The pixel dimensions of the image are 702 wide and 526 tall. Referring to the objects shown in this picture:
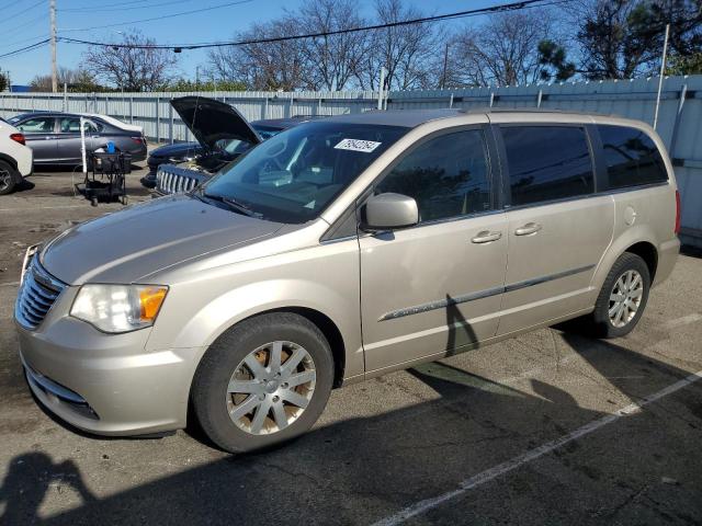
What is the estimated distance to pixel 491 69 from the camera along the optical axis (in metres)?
47.9

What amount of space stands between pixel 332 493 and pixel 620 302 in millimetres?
3159

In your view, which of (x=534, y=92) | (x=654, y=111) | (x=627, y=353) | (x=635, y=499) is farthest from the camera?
(x=534, y=92)

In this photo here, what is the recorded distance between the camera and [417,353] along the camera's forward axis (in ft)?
11.8

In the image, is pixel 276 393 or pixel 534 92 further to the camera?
pixel 534 92

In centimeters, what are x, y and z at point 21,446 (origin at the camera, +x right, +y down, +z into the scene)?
(-169, 94, 306)

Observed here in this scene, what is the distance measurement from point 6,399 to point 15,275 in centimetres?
298

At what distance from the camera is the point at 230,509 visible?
266cm

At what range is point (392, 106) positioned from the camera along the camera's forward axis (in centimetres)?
1442

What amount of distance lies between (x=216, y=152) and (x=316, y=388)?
5767mm

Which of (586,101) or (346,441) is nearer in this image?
(346,441)

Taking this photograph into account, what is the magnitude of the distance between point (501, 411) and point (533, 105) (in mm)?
8207

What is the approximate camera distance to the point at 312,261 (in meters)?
3.04

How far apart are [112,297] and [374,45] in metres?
49.6

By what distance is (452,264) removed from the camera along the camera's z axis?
3541mm

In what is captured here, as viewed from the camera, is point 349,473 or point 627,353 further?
point 627,353

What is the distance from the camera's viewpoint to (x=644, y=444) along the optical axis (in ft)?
11.1

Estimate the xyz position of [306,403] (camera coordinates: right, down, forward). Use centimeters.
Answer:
(-24, 75, 318)

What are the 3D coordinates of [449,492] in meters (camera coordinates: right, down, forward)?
(0.47, 1.10, 2.85)

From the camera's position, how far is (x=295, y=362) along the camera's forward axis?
3.07 m

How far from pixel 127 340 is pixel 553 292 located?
289 cm

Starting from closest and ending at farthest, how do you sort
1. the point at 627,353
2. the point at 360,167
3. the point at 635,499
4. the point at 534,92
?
the point at 635,499 → the point at 360,167 → the point at 627,353 → the point at 534,92

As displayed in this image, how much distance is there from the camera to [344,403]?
3.70 meters
